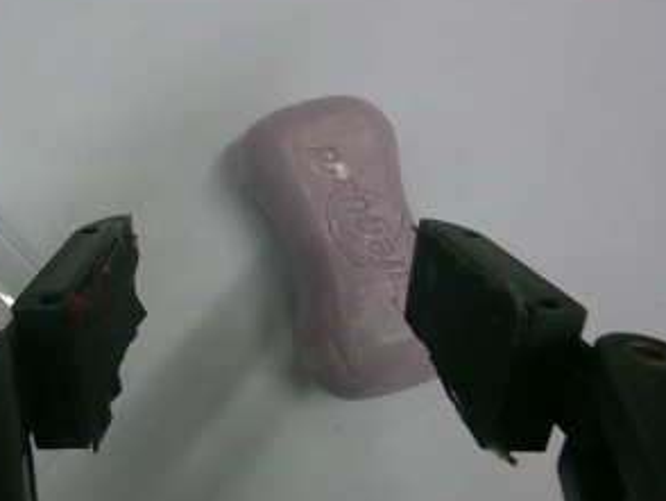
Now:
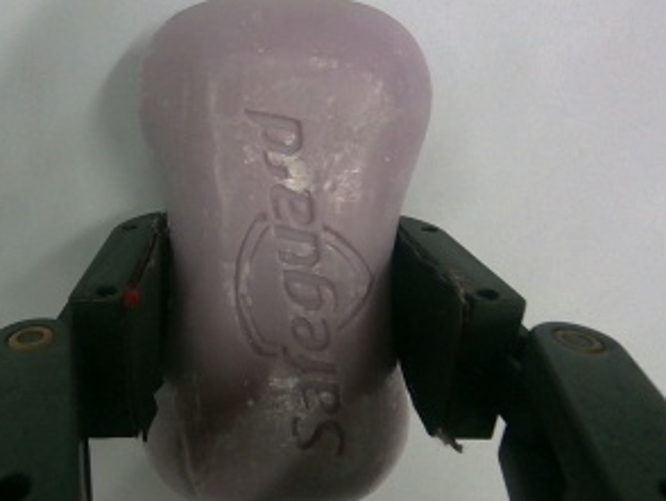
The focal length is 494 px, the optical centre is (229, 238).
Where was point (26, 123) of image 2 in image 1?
[140, 171]
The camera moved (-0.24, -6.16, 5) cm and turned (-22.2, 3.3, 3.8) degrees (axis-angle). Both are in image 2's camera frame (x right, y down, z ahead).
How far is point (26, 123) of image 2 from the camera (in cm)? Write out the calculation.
Same point in image 1: (140, 171)
Lens distortion: small
Corrected for the turn = (140, 171) rotated by (22.2, -3.3, -3.8) degrees = (83, -40)
Parallax in y = -40 - 123 = -163 px
Pixels from centre = -40 - 238 = -278 px
Depth = (focal length * move down - pixels from centre * move ahead) / parallax = (494 * (-6.16) - (-278) * 5) / (-163) = (-3043.04 - (-1390)) / (-163) = -1653.04 / (-163) = 10.1 cm
